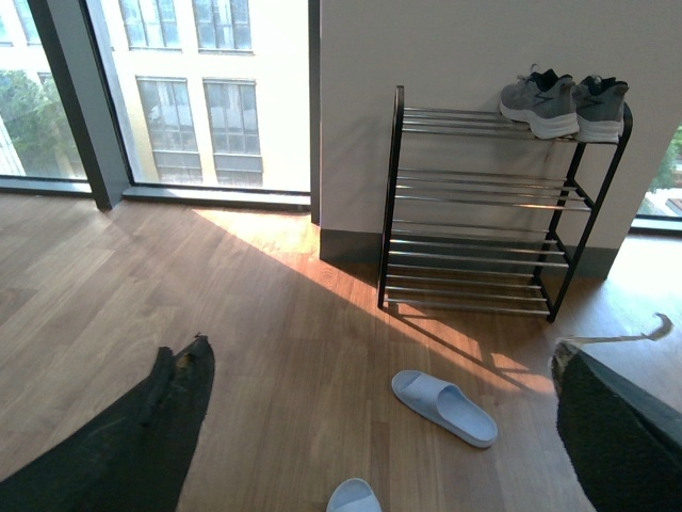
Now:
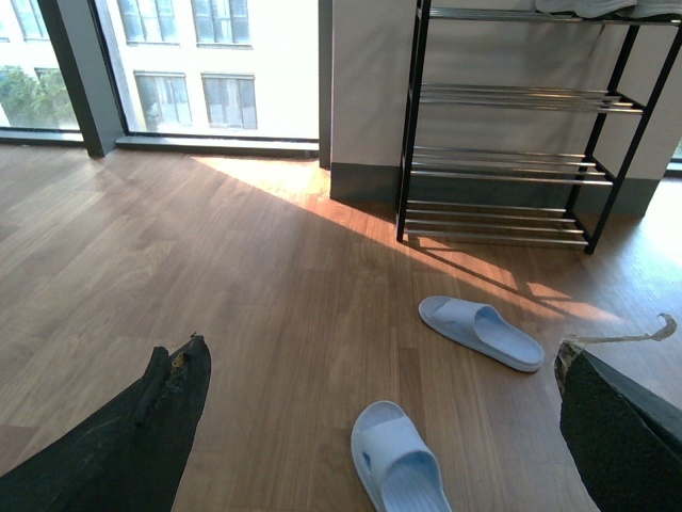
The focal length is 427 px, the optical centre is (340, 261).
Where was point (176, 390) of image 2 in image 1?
on the gripper
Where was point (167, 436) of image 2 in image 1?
on the gripper
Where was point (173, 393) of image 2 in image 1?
on the gripper
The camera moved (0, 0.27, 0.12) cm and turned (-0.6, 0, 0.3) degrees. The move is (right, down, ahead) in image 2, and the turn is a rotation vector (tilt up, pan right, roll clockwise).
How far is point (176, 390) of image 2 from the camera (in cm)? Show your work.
In image 1: it moves with the camera, so can't triangulate
Estimated depth ≈ 8.2 cm
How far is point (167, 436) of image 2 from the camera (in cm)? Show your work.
In image 1: it moves with the camera, so can't triangulate
Estimated depth ≈ 8.0 cm
